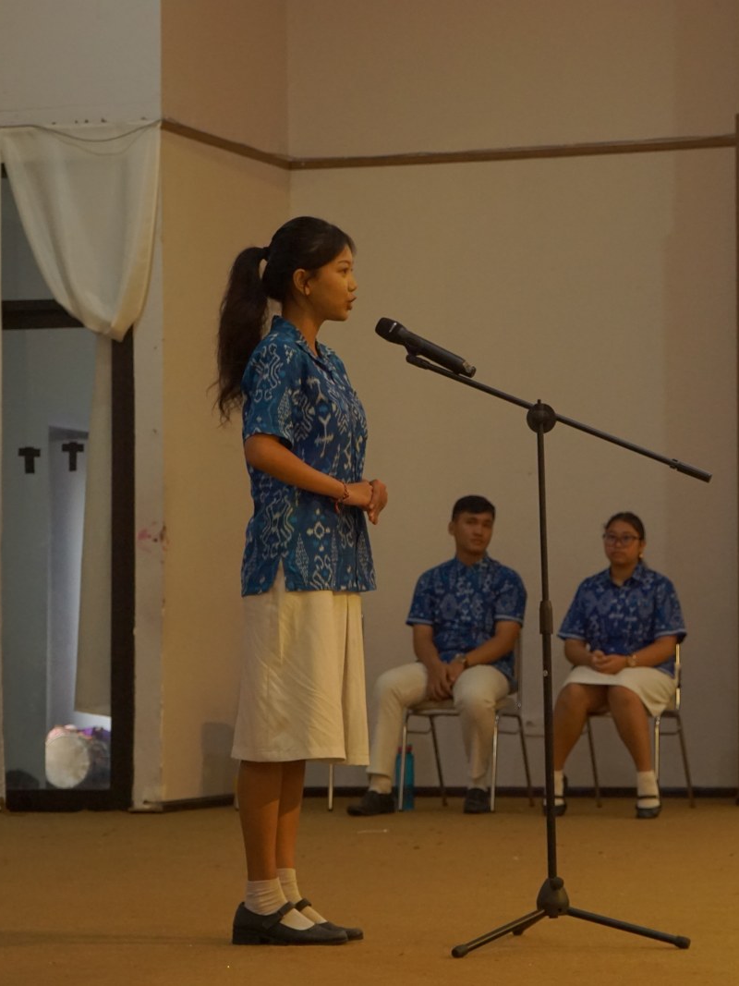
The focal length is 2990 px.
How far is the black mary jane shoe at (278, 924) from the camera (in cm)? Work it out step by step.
Opposite edges: (231, 937), (347, 935)
True size across the line of sight: about 26.4 cm
Size in pixels = sqrt((347 - 231)^2 + (937 - 935)^2) = 116 px
Distance from the camera = focal length * true size / size in pixels = 2990 * 26.4 / 116 = 680.5 cm
